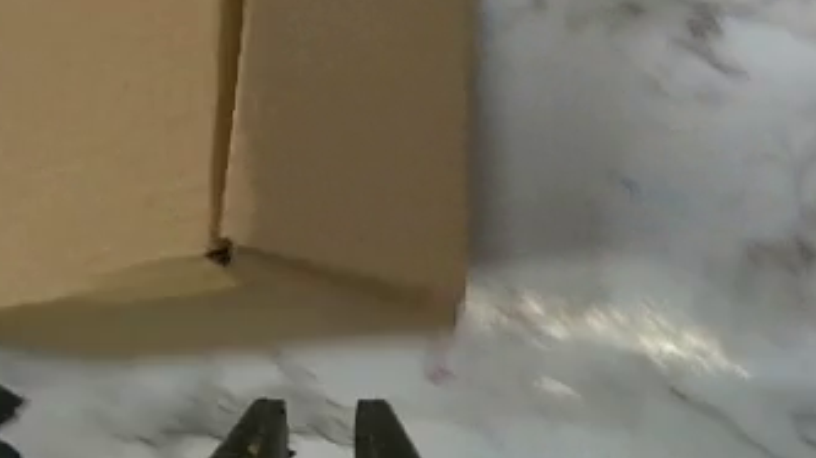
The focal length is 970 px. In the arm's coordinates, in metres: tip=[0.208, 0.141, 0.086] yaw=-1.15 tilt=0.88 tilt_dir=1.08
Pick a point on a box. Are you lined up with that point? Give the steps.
Box: pixel (177, 113)
Spot straight below the gripper: (546, 319)
Error right in the image ~ -0.023 m
Error up in the image ~ 0.046 m
Image right, in the arm's axes = (cos(yaw), sin(yaw)) = (cos(-1.15), sin(-1.15)) = (0.408, -0.913)
Image up, in the arm's axes = (-sin(yaw), cos(yaw)) = (0.913, 0.408)
Move = error right * image right + error up * image up = -0.023 * (0.408, -0.913) + 0.046 * (0.913, 0.408) = (0.033, 0.040) m
Target = tip + move = (0.208, 0.141) + (0.033, 0.040) = (0.241, 0.181) m
Distance to move = sqrt(0.033**2 + 0.040**2) = 0.052 m
Lined up (within 0.02 m)? 0.052 >= 0.02, so no
